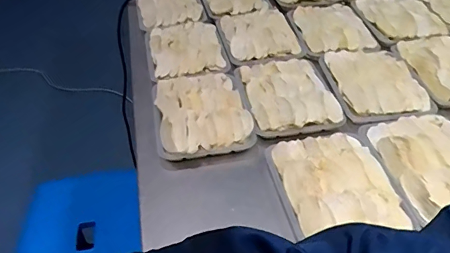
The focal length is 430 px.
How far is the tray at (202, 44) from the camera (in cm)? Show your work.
Opposite edges: (146, 55), (222, 46)
Actual size ~ 15.2 cm
Size in the image = sqrt((222 - 146)**2 + (55 - 46)**2) = 77 px
Depth = focal length * actual size / size in the image = 430 * 15.2 / 77 = 84.9 cm
